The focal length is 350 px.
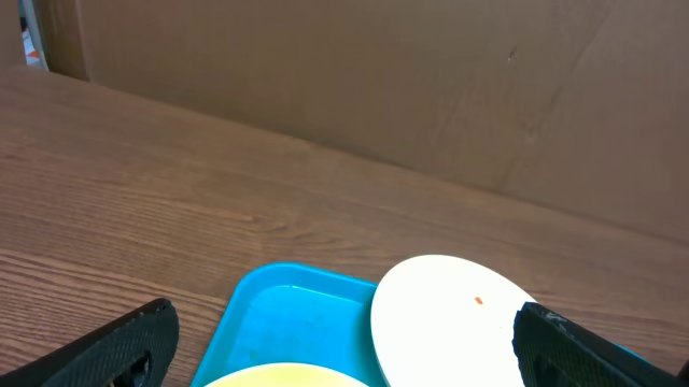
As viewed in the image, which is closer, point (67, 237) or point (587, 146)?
point (67, 237)

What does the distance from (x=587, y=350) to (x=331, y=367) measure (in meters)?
0.225

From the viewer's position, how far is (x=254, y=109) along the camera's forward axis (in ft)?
1.969

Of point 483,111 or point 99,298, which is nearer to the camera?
point 99,298

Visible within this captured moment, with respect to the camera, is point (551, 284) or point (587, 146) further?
point (587, 146)

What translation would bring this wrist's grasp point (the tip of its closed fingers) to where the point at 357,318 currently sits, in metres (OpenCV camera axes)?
(0.011, 0.075, 0.211)

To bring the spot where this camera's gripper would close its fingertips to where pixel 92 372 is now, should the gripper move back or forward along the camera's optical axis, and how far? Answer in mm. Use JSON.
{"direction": "back", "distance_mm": 31}

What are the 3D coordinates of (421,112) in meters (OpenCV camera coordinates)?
(0.124, -0.136, 0.576)

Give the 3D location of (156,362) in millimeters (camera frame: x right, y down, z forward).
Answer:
(-47, 42, 86)

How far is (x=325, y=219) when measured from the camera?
42.7 centimetres

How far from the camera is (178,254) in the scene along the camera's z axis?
31.9cm

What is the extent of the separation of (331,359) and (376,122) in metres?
0.415

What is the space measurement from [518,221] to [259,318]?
45.7 centimetres

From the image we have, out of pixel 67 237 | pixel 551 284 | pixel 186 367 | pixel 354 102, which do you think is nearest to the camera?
pixel 186 367

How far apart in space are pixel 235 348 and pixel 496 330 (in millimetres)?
227

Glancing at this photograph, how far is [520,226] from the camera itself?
21.86 inches

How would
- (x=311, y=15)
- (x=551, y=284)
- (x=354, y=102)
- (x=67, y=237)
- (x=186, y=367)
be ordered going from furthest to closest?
(x=354, y=102), (x=311, y=15), (x=551, y=284), (x=67, y=237), (x=186, y=367)

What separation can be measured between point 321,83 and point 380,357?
43.7cm

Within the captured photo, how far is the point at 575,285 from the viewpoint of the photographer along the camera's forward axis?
1.479 feet

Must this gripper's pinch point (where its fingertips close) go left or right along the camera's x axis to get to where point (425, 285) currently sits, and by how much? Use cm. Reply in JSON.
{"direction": "right", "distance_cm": 7.8}

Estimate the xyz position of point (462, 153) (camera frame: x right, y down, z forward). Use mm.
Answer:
(202, -73, 609)

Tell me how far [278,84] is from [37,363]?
1.830 feet

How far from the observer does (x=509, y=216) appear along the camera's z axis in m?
0.575

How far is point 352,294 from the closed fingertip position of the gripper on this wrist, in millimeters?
235

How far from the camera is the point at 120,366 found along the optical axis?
72 millimetres

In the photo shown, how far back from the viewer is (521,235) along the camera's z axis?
52.8cm

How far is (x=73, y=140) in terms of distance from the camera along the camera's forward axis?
43.1cm
